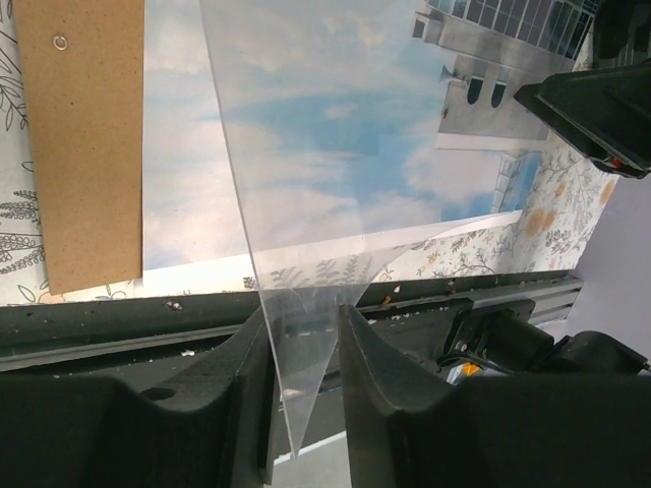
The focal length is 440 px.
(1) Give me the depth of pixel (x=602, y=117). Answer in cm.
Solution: 27.1
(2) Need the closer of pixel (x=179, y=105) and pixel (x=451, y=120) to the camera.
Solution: pixel (x=179, y=105)
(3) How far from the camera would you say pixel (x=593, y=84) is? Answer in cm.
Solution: 27.0
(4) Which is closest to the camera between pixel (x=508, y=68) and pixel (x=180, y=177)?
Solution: pixel (x=180, y=177)
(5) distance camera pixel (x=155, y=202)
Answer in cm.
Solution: 20.0
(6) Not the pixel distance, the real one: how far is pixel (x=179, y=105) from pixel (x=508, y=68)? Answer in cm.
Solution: 26.8
